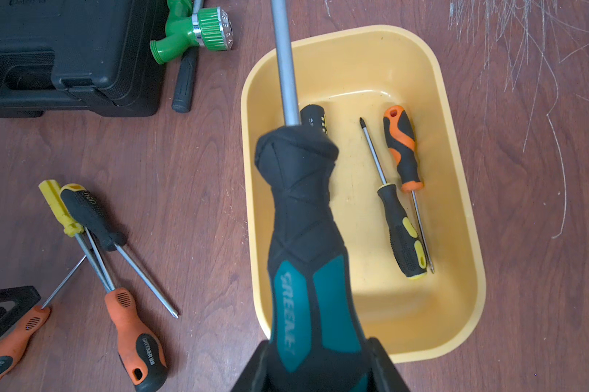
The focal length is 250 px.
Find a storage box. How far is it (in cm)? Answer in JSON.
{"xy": [361, 32], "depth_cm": 20.5}
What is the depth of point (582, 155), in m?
0.24
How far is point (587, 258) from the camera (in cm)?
22.4
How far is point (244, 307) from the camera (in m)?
0.25
